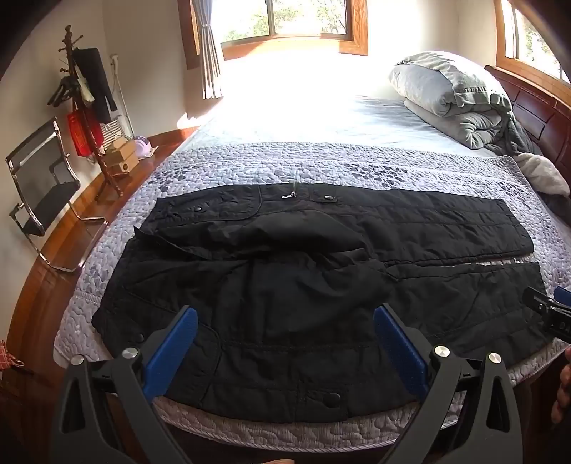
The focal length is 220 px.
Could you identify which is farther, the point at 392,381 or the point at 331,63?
the point at 331,63

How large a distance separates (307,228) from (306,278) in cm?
7.8

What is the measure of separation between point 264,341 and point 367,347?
127 mm

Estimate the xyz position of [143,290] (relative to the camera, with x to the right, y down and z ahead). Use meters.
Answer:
(-0.223, 0.074, 0.286)

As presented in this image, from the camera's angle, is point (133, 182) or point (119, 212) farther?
point (133, 182)

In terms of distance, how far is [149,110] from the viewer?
5.604 ft

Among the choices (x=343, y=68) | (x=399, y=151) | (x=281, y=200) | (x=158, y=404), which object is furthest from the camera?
(x=343, y=68)

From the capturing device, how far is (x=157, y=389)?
2.33 inches

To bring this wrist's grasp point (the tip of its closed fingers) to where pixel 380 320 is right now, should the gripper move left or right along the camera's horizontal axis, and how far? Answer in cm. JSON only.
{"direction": "right", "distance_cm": 5.0}

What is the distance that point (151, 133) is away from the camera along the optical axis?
1.941 m

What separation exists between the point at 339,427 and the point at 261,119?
1.089 meters

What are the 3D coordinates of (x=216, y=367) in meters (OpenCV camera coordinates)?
(-0.084, 0.151, 0.227)

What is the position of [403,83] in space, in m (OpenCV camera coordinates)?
(0.714, -0.964, 0.908)

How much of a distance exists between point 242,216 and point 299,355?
9.83 inches

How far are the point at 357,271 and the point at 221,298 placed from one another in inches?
7.33

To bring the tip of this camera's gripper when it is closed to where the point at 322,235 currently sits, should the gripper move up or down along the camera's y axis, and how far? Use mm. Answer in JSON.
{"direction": "up", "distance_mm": 47}

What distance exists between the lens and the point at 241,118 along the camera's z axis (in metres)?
0.947

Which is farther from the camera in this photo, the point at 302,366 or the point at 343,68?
the point at 343,68

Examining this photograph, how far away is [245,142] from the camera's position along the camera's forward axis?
2.376 ft

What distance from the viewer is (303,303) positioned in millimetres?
264

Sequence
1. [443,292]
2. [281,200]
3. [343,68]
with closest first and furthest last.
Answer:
1. [443,292]
2. [281,200]
3. [343,68]

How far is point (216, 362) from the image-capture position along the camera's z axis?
0.758ft

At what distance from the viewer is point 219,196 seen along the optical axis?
45.5cm

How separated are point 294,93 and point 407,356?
1.676 meters

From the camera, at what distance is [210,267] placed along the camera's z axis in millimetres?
309

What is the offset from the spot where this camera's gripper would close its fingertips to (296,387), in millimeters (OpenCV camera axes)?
(12, 128, 78)

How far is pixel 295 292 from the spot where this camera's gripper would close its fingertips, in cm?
14.9
